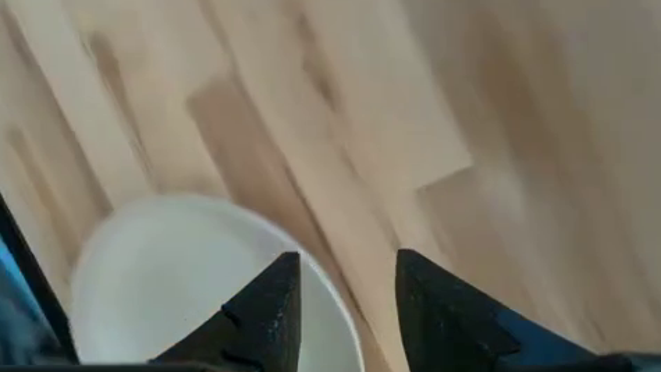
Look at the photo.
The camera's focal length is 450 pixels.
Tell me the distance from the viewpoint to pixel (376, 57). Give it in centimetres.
22.7
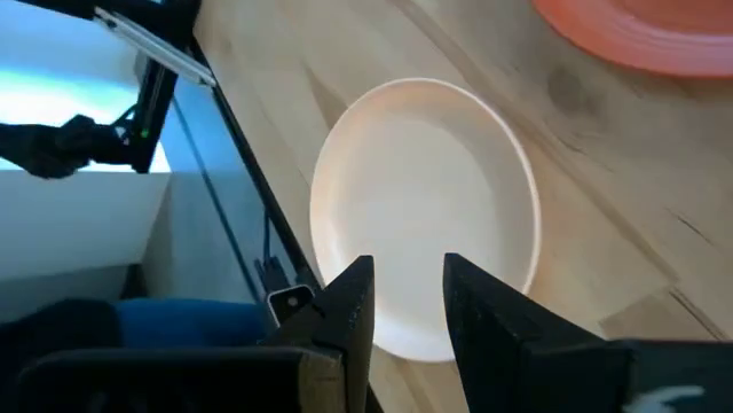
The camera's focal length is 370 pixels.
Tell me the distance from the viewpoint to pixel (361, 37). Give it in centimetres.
29.6
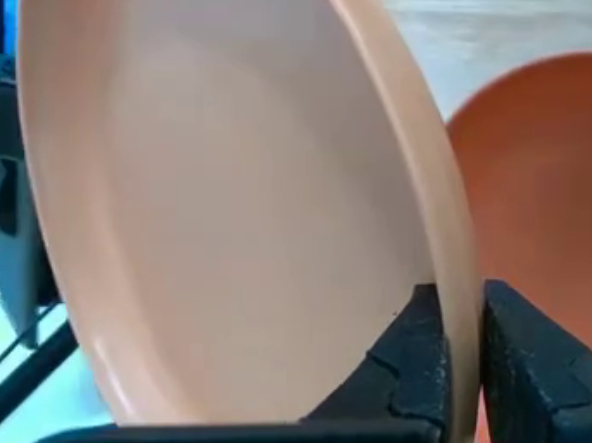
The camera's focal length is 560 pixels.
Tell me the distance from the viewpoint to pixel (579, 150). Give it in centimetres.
23.3
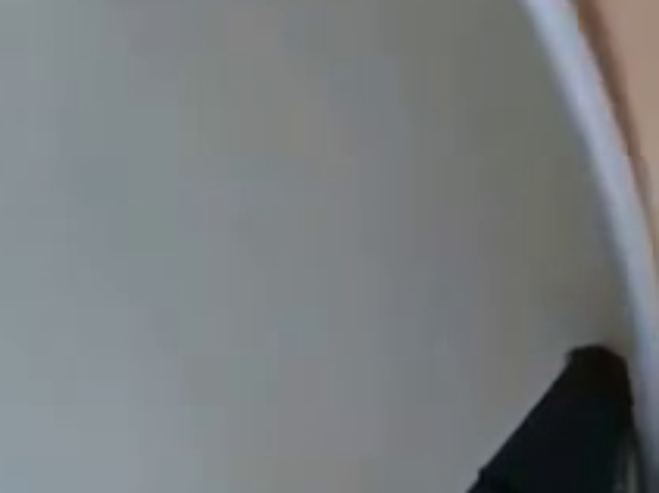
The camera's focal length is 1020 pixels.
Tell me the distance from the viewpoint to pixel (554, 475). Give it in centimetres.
7.2
